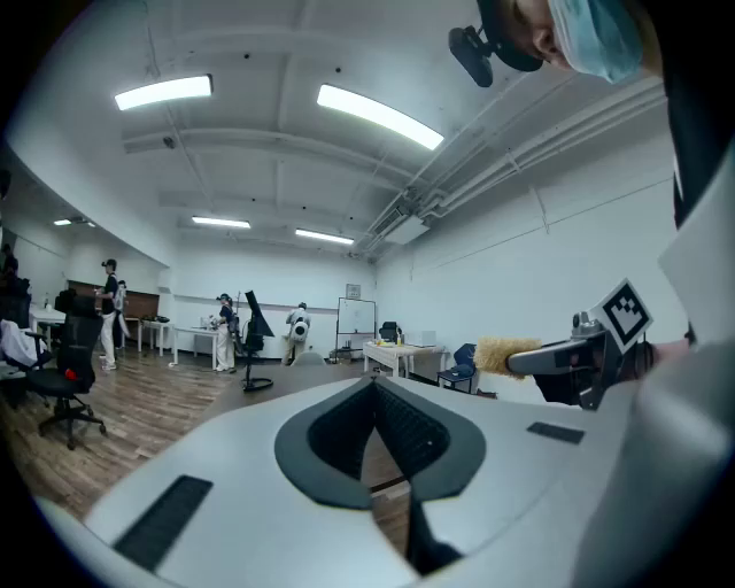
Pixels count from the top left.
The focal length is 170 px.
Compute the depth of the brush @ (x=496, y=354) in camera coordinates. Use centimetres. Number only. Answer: 19.0
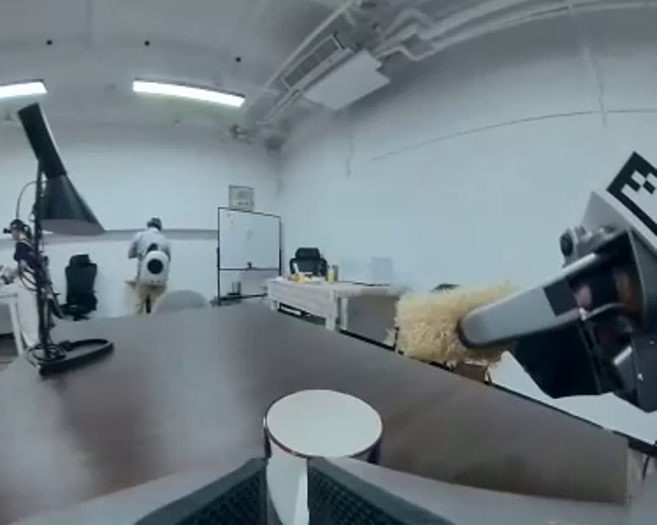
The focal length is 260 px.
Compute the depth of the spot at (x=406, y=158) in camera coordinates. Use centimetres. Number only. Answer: 279.3
